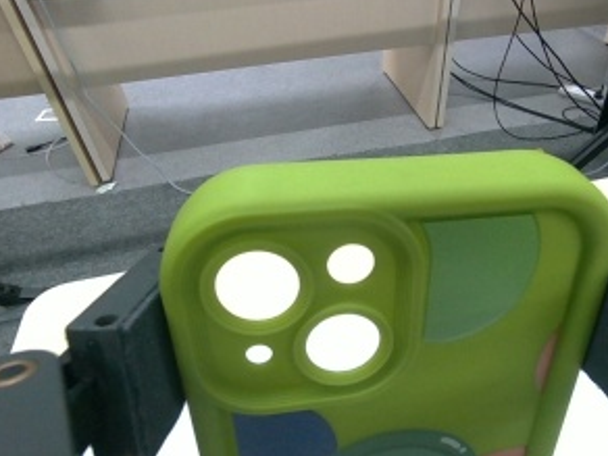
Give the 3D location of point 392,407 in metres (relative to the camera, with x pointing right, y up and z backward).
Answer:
(0.016, -0.033, -0.081)

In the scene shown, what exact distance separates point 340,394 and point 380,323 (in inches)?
0.62

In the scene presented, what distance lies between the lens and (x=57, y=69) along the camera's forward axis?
132.9 centimetres

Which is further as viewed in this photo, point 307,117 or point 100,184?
point 307,117

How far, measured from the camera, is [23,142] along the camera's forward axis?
1.84 m

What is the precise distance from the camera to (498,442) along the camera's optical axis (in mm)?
88

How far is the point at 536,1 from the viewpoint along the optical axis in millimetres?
1393

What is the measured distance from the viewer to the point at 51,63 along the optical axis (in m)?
1.31

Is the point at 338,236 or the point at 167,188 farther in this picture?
the point at 167,188

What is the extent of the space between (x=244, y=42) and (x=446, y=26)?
0.64m

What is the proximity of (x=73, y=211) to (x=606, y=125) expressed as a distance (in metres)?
1.63

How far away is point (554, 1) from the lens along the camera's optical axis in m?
1.40

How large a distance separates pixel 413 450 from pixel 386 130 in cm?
169.3

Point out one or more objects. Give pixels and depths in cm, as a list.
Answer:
- green phone case [392,321]: 7.5 cm

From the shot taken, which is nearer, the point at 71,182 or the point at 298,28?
the point at 298,28

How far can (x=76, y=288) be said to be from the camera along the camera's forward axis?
0.36m

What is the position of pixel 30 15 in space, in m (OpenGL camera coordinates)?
(-0.696, 0.544, -1.223)

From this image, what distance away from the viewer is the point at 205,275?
0.236ft
